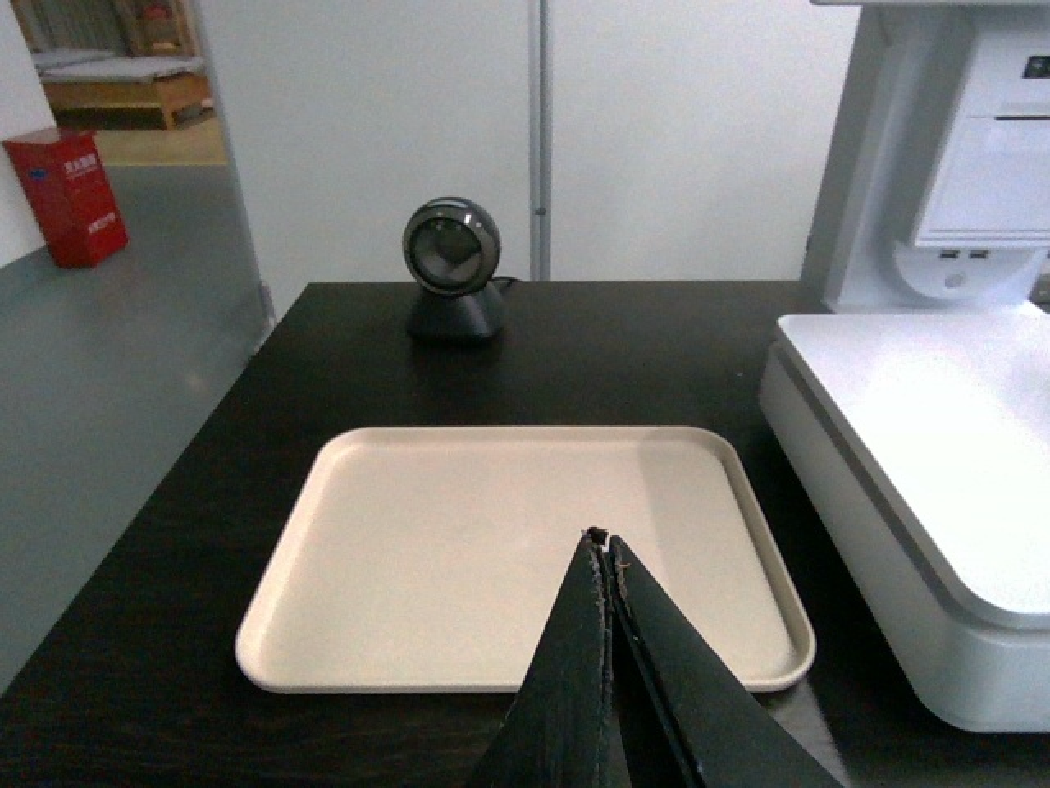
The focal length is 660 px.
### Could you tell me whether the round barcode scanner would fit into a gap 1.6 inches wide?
Nope

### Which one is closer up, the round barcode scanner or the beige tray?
The beige tray

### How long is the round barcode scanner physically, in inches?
5 inches

